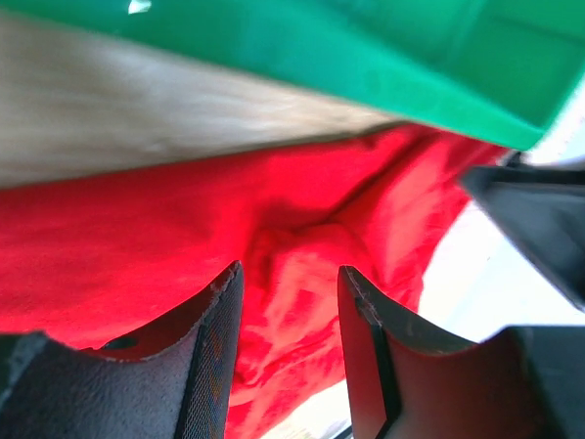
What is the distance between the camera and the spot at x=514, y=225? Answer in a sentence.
The camera depth at the spot at x=514, y=225 is 195mm.
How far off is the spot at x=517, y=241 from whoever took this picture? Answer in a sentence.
The z-distance from the camera to the spot at x=517, y=241 is 197mm.
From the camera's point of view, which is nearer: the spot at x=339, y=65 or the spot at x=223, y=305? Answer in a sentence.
Of the spot at x=339, y=65 and the spot at x=223, y=305, the shallower in depth is the spot at x=339, y=65.
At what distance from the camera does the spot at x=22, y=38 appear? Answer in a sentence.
Relative to the camera, the spot at x=22, y=38 sits at a depth of 86mm.
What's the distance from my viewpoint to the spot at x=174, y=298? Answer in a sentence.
In this image, the depth of the spot at x=174, y=298 is roughly 159mm.
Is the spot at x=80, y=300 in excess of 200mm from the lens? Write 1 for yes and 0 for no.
0
